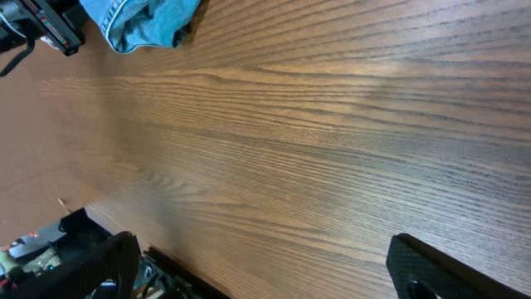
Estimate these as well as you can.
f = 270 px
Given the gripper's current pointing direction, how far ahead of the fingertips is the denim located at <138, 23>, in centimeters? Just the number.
24.7

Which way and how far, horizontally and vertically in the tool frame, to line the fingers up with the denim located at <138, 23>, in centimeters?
13.7 to the left; 7.4 up

